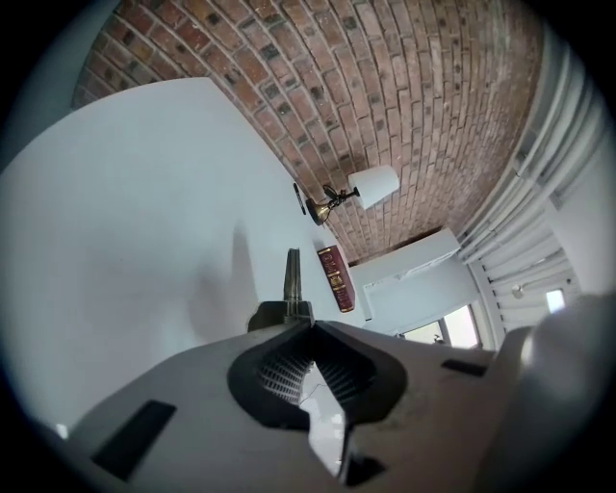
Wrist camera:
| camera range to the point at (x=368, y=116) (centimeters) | 38.7 |
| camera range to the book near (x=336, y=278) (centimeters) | 44.4 |
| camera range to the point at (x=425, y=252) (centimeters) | 126.5 |
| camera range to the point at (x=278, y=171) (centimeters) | 43.4 |
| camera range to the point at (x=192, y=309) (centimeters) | 9.6 |
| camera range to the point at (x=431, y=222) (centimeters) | 118.7 |
